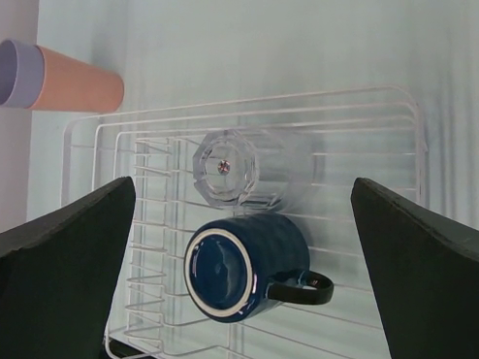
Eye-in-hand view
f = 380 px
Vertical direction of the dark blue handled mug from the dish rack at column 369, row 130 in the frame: down
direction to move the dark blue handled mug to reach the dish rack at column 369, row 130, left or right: right
